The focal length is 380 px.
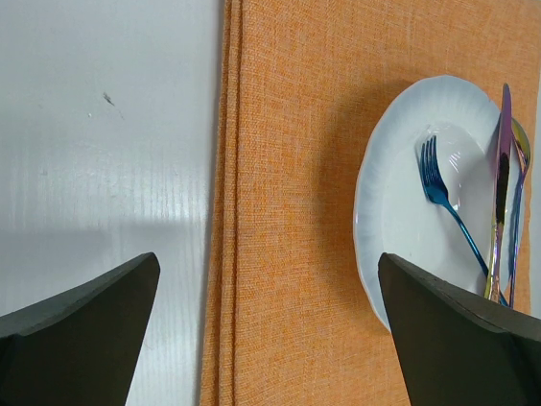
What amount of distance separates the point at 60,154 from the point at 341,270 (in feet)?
0.637

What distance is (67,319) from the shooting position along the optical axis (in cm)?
8.4

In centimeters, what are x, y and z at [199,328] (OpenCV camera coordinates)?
(-4.3, 7.7, 22.8)

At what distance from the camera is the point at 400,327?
0.125 m

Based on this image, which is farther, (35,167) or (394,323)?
(35,167)

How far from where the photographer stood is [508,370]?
0.067m

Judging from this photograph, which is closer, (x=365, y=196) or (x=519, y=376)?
(x=519, y=376)

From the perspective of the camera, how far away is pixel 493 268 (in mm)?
317

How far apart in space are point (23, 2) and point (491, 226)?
0.356 meters

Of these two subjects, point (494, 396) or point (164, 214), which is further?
point (164, 214)

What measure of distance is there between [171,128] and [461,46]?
280 mm

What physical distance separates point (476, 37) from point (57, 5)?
342 millimetres

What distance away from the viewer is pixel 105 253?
201 mm

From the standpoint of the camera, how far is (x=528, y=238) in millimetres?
410

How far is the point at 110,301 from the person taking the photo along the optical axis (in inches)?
4.18

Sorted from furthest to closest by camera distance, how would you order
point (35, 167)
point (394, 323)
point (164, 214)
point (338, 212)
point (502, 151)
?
point (502, 151) > point (338, 212) > point (164, 214) > point (35, 167) > point (394, 323)

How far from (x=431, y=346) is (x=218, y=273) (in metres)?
0.149

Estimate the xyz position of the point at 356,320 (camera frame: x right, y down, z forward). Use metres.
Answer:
(0.066, 0.090, 0.284)

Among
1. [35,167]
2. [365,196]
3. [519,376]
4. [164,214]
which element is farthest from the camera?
[365,196]

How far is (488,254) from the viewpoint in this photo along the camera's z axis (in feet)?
1.055

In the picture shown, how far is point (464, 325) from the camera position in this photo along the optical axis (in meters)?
0.083

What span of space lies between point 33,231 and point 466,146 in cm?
31.9

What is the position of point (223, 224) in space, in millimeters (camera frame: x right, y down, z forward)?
(-28, 13, 226)
